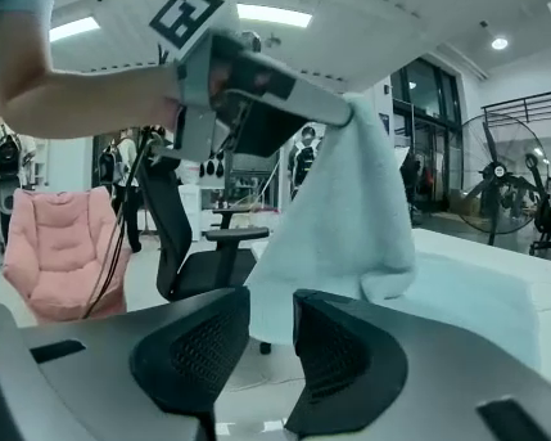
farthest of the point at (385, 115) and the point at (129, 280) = the point at (385, 115)
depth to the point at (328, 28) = 1.67 m
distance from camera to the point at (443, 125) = 4.07 m
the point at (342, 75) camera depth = 2.76 m
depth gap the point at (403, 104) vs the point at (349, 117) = 3.49 m
